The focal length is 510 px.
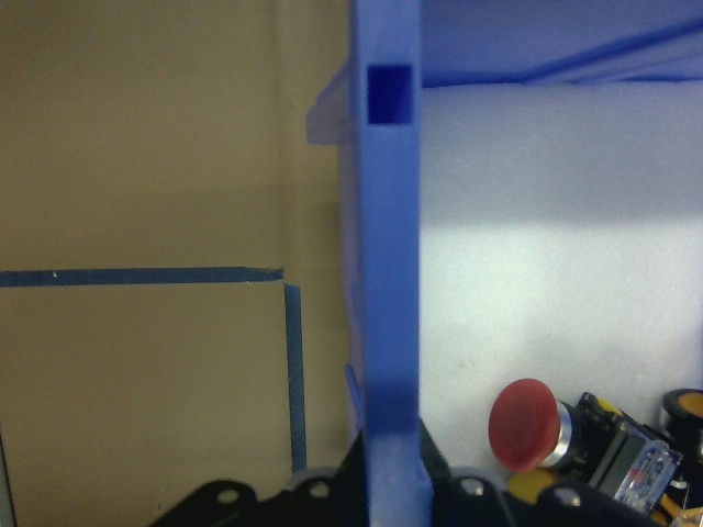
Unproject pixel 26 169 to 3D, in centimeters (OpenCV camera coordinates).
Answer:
(-19.0, -5.4, 29.2)

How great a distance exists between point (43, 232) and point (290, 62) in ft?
0.582

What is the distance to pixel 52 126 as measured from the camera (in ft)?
0.949

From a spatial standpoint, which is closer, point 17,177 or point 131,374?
point 17,177

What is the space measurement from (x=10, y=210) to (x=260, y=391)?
18.5cm

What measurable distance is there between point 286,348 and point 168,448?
0.103 meters

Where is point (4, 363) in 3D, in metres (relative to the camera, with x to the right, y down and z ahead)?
(-0.218, 0.063, 0.314)

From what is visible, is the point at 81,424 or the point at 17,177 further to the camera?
the point at 81,424

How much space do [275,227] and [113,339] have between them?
0.405 ft

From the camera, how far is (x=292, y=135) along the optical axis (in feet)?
0.997

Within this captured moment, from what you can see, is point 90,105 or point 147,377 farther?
point 147,377

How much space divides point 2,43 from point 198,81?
0.107 m

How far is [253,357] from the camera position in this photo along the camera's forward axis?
328 mm

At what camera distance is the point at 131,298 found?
314 mm

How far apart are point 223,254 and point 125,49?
0.128 meters

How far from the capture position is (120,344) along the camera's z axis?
31.9 centimetres

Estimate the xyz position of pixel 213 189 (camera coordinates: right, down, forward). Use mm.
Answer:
(-86, -44, 306)

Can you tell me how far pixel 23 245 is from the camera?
30.1 cm

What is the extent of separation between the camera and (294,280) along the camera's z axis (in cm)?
32.1

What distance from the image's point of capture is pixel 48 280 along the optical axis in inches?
12.10

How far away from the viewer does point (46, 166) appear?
29.3 cm
